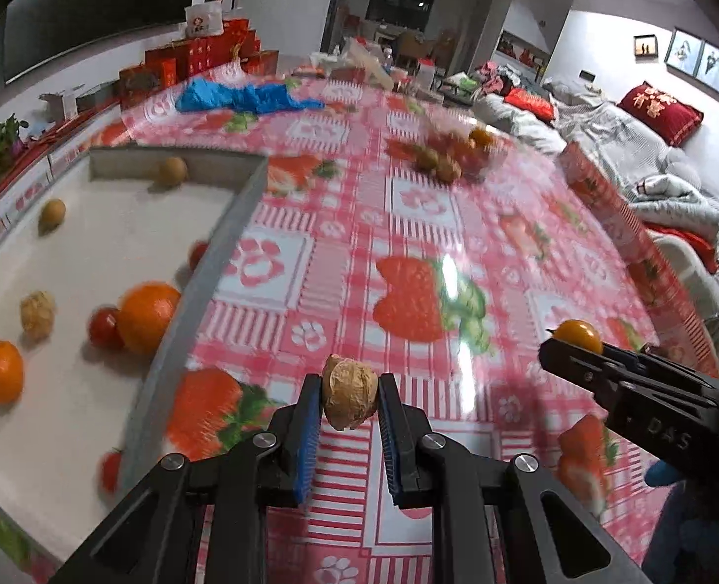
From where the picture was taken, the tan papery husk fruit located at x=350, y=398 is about 10.2 centimeters away.
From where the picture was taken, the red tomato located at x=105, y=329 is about 11.5 centimeters away.
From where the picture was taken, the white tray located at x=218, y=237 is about 15.4 centimeters away.
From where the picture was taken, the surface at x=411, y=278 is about 21.4 centimeters away.
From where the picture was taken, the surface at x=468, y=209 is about 30.1 centimeters away.
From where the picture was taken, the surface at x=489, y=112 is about 191.2 centimeters away.
